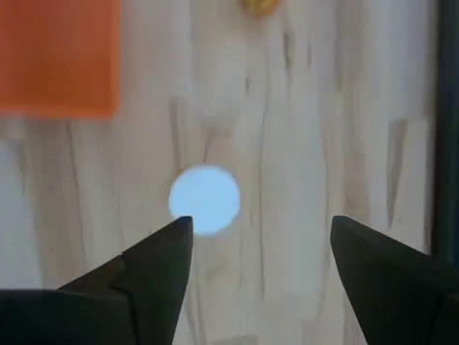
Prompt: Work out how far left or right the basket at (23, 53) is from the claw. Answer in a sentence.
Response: The arm's lateral step to align the jaws with the basket at (23, 53) is 17 centimeters to the left.

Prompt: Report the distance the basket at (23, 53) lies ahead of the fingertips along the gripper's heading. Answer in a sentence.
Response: The approach depth from the fingertips to the basket at (23, 53) is about 15 centimeters.

